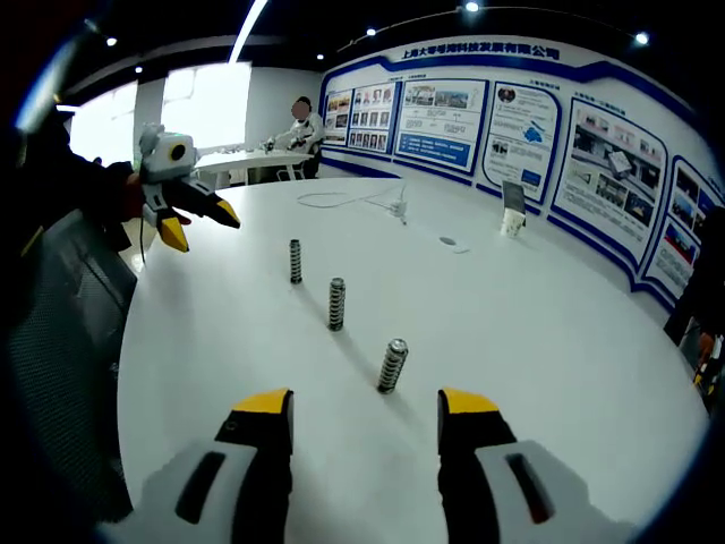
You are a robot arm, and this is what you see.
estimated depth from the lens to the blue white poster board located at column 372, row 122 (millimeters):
2860
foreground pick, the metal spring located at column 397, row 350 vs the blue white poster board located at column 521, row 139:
metal spring
